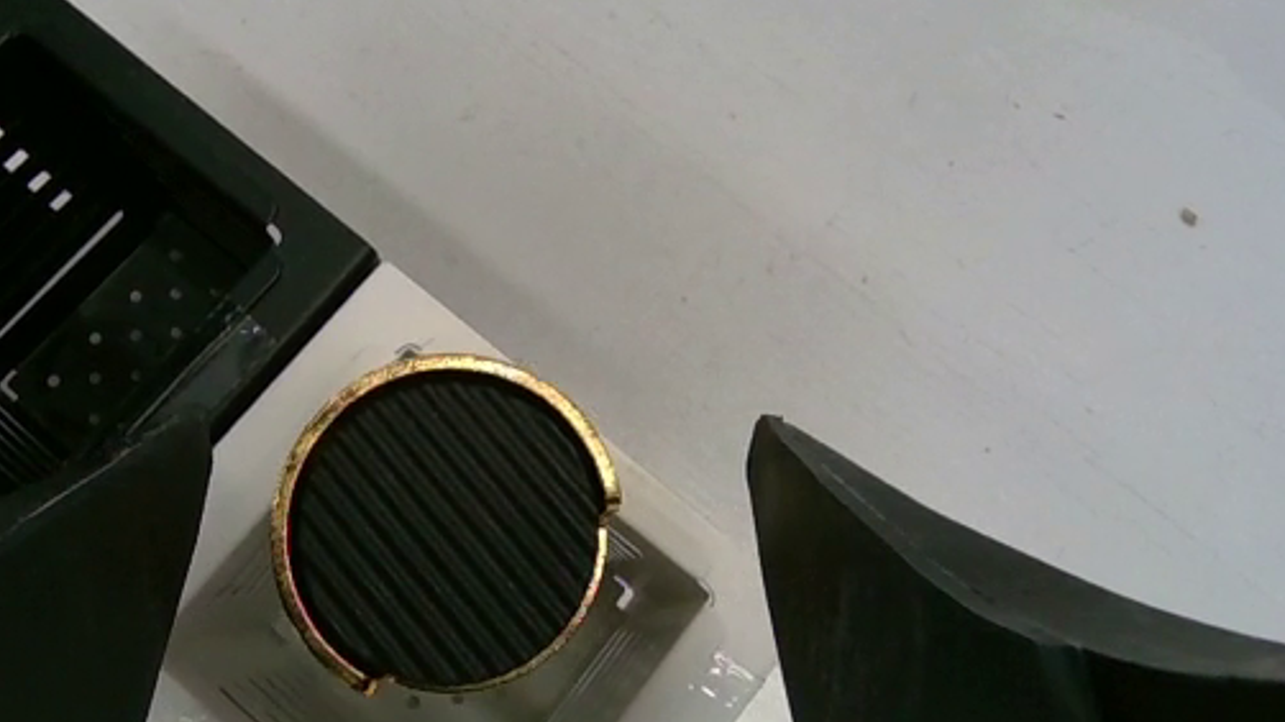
Question: camera to the rack distance pls
Answer: 0.208 m

Question: Can I get the width of the gold-rimmed bottle?
Answer: 0.042 m

Question: If I drew a straight line from the gold-rimmed bottle at pixel [444, 526] to the rack at pixel [188, 119], how long would it be?
Answer: 0.123 m

Question: Looking at this photo, what's the depth of the gold-rimmed bottle?
Answer: 0.124 m

